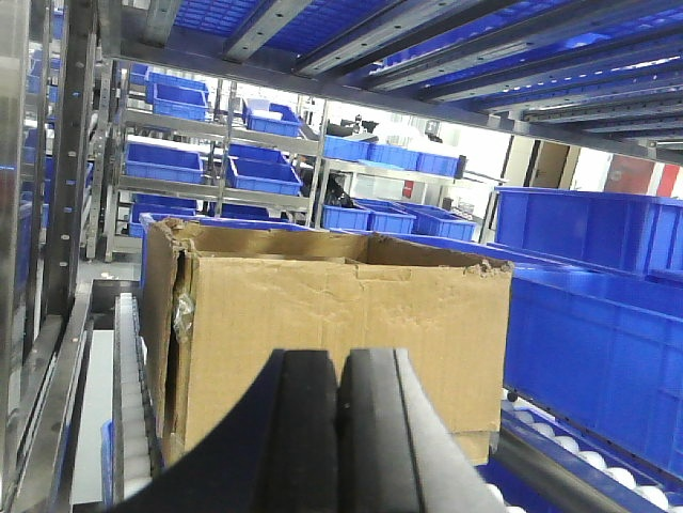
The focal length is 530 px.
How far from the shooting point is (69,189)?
866mm

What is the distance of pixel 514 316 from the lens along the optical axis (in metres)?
0.817

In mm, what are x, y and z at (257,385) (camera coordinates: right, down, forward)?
(-13, 27, 95)

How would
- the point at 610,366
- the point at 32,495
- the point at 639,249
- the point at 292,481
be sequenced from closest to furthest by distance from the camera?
1. the point at 292,481
2. the point at 32,495
3. the point at 610,366
4. the point at 639,249

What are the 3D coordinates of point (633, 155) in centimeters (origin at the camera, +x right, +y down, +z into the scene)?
(83.0, -21.2, 145.4)

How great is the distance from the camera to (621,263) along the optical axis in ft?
3.438

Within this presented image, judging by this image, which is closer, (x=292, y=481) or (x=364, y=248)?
(x=292, y=481)

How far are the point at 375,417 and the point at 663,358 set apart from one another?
632 millimetres

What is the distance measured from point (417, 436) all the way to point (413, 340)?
404mm

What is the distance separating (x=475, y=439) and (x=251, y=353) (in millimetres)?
252

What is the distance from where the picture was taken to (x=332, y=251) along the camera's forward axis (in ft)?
2.513

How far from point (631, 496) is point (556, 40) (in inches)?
22.92

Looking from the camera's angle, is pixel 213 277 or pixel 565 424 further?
pixel 565 424

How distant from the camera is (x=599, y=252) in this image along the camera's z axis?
1.094 m

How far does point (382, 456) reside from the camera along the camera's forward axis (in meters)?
0.076

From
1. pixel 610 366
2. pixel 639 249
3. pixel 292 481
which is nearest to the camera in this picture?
pixel 292 481

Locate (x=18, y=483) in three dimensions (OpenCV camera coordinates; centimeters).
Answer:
(-23.4, 18.9, 39.9)

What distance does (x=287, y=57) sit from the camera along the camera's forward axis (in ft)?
3.603

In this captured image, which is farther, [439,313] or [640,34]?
[640,34]

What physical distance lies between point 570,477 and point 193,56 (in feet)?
2.966

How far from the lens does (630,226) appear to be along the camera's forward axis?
1.036 m

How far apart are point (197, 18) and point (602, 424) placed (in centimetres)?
87.9

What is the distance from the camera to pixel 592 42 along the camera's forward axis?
0.824 m
